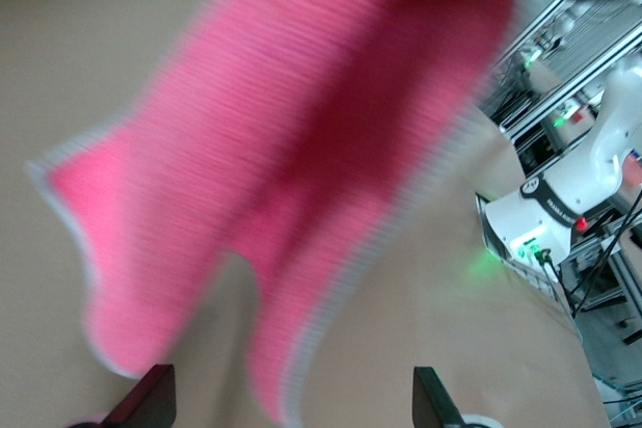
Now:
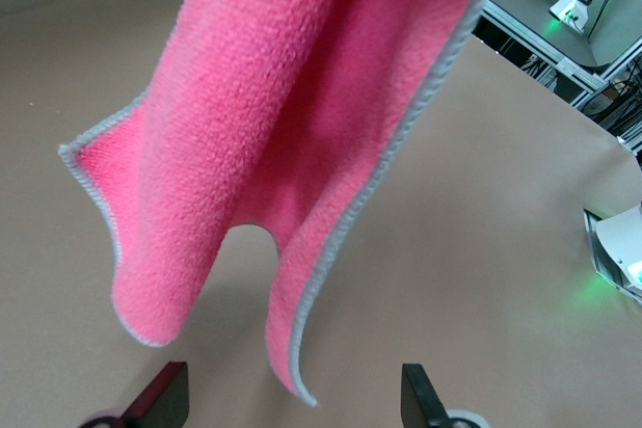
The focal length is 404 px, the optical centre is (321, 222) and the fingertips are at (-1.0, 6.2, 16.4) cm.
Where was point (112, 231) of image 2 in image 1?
[86, 253]
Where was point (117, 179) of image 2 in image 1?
[93, 200]
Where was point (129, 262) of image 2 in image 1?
[106, 286]
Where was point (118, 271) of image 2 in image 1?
[92, 295]
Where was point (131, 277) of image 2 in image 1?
[108, 302]
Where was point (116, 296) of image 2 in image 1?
[87, 321]
